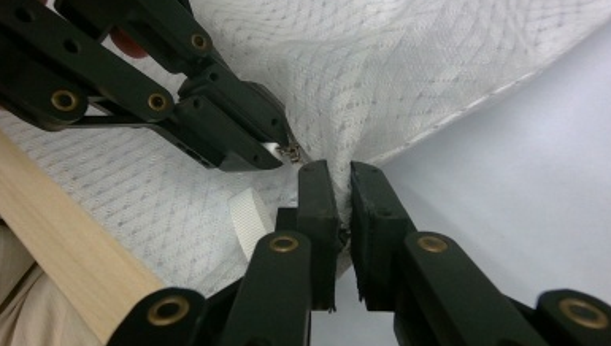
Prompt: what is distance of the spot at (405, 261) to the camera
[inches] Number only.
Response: 2.7

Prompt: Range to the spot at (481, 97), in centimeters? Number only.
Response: 12.5

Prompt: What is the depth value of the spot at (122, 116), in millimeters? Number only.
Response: 97

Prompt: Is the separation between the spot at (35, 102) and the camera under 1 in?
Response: no

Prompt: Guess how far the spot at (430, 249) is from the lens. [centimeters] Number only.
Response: 6.6

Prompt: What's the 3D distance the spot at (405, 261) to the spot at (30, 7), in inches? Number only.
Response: 3.9

